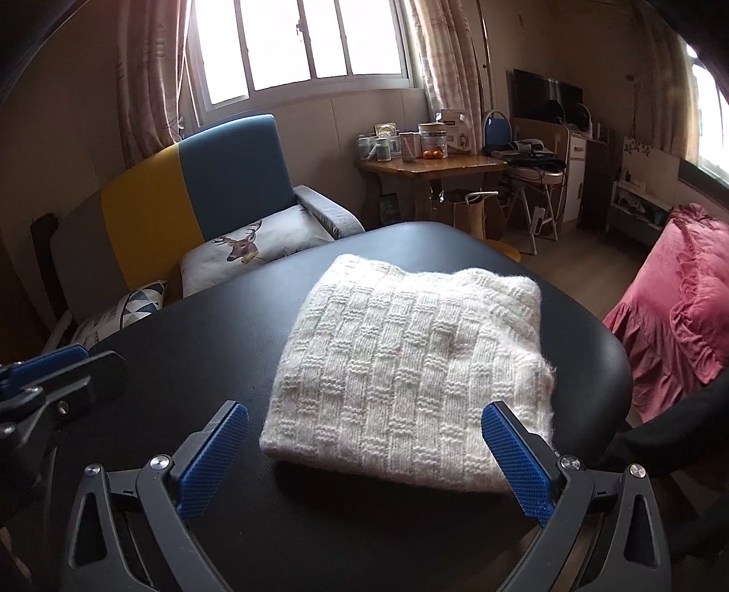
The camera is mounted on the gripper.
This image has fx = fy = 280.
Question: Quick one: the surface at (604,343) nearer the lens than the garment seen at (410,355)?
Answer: No

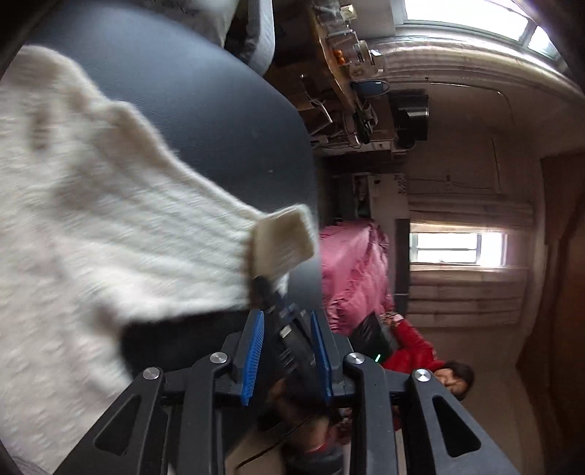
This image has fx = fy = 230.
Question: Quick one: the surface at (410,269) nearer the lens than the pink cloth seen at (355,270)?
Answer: No

